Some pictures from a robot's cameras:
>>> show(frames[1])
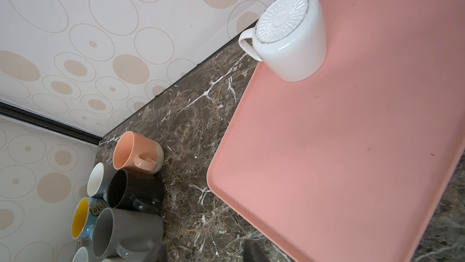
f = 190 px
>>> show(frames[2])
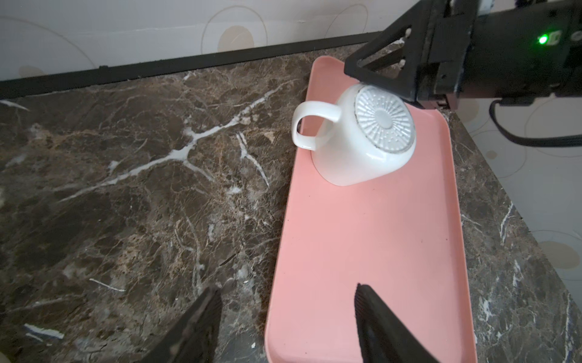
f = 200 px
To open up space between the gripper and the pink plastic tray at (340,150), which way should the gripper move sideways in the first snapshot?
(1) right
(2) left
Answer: 2
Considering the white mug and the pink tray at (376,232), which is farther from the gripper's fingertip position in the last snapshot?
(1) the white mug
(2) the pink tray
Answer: 2
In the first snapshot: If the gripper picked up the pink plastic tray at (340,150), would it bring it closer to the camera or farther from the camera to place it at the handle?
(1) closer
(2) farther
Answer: 2
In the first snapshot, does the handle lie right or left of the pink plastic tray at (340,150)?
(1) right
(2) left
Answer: 2
